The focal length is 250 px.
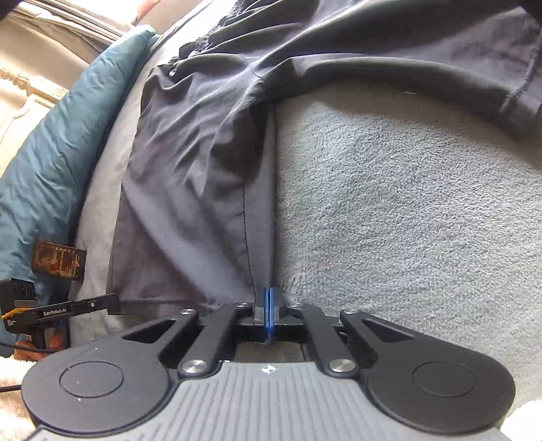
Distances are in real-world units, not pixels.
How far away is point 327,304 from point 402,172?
0.090 meters

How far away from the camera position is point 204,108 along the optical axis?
24.8 cm

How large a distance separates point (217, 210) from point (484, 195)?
18.7 cm

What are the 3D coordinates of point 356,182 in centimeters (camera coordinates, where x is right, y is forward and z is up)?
(5.3, 14.8, 3.1)

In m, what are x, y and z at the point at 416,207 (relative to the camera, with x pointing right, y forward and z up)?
(0.082, 0.124, 0.014)

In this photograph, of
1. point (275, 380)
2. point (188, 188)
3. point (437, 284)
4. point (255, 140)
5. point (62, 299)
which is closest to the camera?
point (275, 380)

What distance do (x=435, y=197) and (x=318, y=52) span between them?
159 millimetres

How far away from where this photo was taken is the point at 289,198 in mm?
173

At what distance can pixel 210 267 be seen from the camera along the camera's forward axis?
0.600 ft

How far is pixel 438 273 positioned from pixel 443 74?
0.391ft

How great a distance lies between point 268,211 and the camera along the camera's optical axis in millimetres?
177

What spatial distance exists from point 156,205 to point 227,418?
0.260 metres

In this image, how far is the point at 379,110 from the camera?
0.146 metres

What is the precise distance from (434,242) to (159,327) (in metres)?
0.134

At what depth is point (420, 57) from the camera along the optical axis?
0.129 meters

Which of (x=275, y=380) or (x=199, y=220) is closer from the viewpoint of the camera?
(x=275, y=380)

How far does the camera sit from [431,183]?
0.121 m

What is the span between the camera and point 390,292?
0.404 ft

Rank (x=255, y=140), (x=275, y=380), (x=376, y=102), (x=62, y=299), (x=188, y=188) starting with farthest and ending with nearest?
(x=62, y=299) → (x=188, y=188) → (x=255, y=140) → (x=376, y=102) → (x=275, y=380)

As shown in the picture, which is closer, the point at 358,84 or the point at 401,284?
the point at 401,284

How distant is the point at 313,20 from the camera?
19.7 cm

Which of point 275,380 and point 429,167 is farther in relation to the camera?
point 429,167

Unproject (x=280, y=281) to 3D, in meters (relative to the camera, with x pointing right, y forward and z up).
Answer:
(0.008, 0.163, -0.032)
